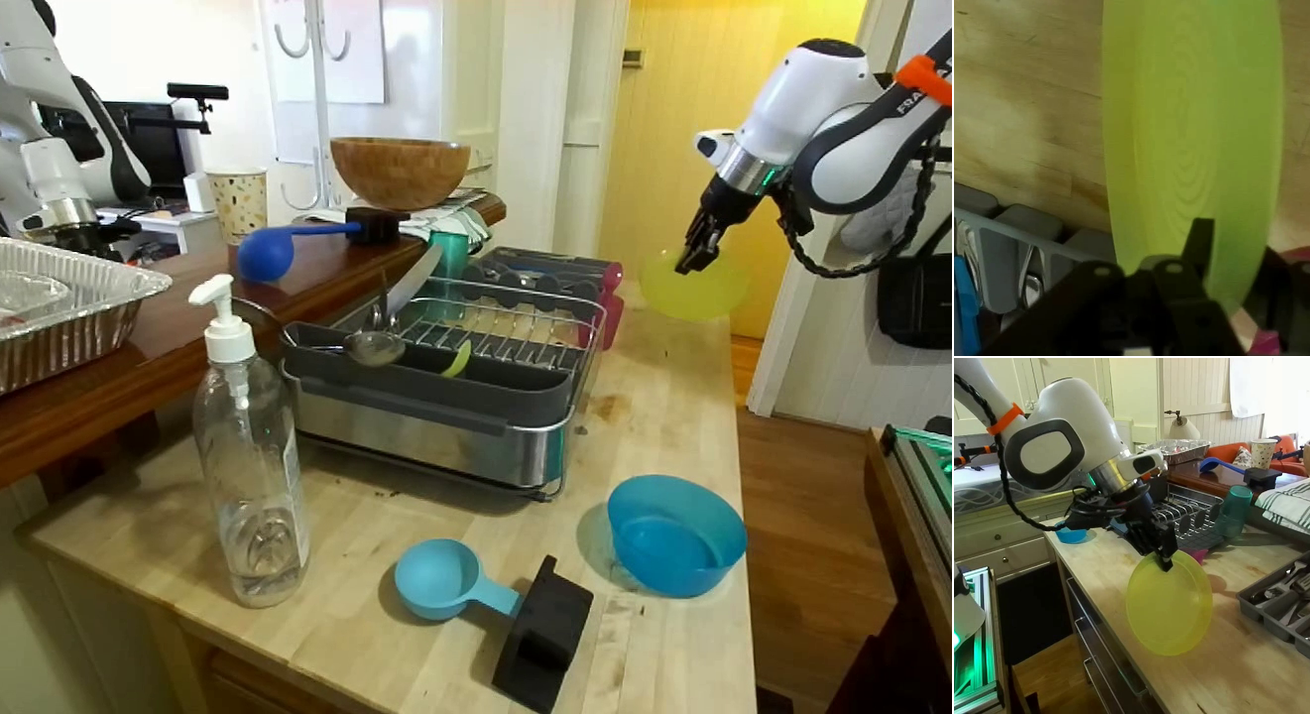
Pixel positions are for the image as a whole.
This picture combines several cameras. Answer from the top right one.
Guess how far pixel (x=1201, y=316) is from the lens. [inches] 3.8 in
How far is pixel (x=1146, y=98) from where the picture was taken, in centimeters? 26.6 cm
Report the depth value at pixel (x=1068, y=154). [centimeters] 34.6 cm
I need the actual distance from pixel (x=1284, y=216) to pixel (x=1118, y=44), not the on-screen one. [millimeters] 152 mm
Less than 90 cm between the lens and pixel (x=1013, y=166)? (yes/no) yes
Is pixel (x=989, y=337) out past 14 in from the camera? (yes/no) yes
